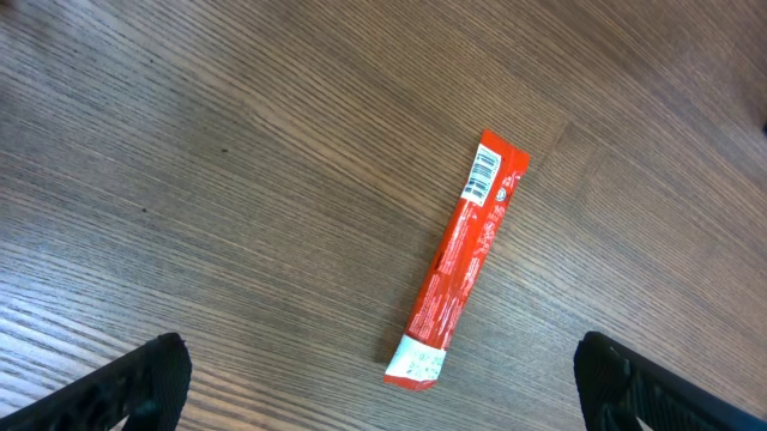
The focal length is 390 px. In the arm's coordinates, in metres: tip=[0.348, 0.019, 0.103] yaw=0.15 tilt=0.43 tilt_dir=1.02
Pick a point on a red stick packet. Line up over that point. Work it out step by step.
Red stick packet: pixel (499, 167)
Going straight down, the gripper lands at: (321, 250)
Offset right in the image: about 0.104 m
Offset up in the image: about 0.045 m
Image right, in the arm's axes = (cos(yaw), sin(yaw)) = (cos(0.15), sin(0.15)) = (0.989, 0.149)
Image up, in the arm's axes = (-sin(yaw), cos(yaw)) = (-0.149, 0.989)
Move = offset right * image right + offset up * image up = 0.104 * (0.989, 0.149) + 0.045 * (-0.149, 0.989) = (0.096, 0.060) m
New position = tip + move = (0.348, 0.019) + (0.096, 0.060) = (0.444, 0.079) m
Length of the move = sqrt(0.096^2 + 0.060^2) = 0.113 m
Already lined up (within 0.02 m)? 0.113 >= 0.02, so no
